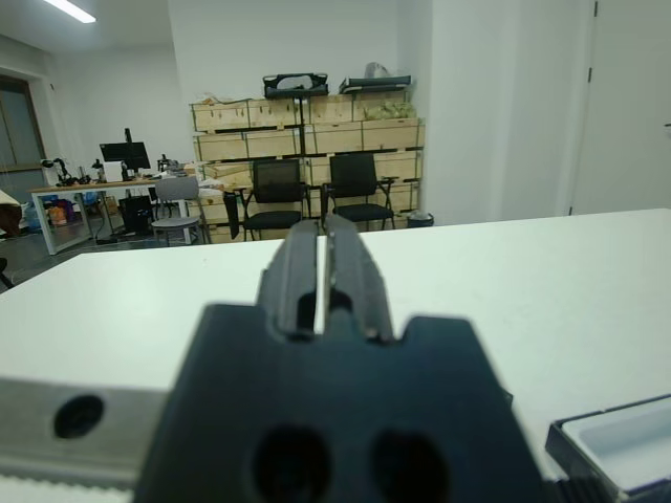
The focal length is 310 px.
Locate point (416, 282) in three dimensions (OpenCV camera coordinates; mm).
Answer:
(140, 41, 434)

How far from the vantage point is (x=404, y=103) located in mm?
2803

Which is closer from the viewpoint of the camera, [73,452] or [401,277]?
[73,452]

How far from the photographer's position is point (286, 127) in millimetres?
2917

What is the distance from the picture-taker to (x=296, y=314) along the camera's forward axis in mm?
72

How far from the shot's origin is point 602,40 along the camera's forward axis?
2.012m

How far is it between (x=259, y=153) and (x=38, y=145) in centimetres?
399.8

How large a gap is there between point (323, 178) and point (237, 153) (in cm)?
86.3

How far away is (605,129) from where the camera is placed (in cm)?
207.5

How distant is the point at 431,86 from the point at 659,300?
259.0cm

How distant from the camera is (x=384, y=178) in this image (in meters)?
2.841

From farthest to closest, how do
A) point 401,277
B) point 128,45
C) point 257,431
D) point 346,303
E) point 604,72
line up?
point 128,45
point 604,72
point 401,277
point 346,303
point 257,431

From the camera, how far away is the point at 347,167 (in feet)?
8.961

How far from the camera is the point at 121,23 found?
3.822m

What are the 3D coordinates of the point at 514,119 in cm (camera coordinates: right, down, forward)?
(153.4, -103.8, 239.9)

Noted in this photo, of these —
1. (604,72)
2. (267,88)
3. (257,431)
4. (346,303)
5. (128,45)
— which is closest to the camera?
(257,431)

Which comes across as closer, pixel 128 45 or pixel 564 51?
pixel 564 51

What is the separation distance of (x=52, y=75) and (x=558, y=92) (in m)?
6.279

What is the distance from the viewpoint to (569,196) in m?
2.440

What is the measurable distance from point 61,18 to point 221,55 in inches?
100.24

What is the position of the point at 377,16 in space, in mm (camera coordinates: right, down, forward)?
(564, -2201, 2858)

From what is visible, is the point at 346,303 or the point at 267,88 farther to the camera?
the point at 267,88

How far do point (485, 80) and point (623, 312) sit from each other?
8.715ft
